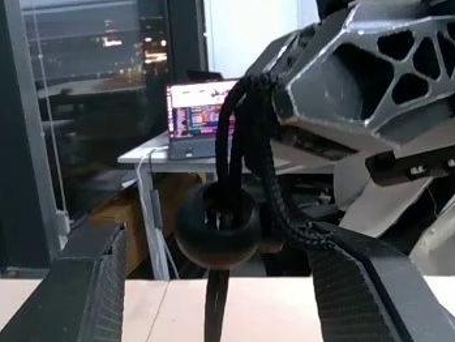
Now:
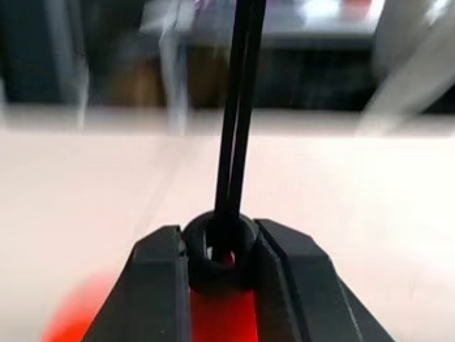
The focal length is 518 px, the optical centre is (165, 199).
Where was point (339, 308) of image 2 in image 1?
on the gripper
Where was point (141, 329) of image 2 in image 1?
on the gripper
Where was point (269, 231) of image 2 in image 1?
on the gripper
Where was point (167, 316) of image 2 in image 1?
on the gripper
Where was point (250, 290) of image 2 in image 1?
on the gripper
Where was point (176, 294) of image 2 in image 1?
on the gripper
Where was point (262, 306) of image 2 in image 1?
on the gripper
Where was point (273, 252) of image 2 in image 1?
on the gripper
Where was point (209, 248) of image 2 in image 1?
on the gripper
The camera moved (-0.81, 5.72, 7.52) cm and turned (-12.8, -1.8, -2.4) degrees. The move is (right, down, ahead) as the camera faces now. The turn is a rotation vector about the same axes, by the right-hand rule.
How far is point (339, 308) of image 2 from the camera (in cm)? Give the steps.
Same point in image 1: it moves with the camera, so can't triangulate
Estimated depth ~ 7.0 cm
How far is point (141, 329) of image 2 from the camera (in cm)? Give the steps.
Same point in image 1: it moves with the camera, so can't triangulate
Estimated depth ~ 6.7 cm
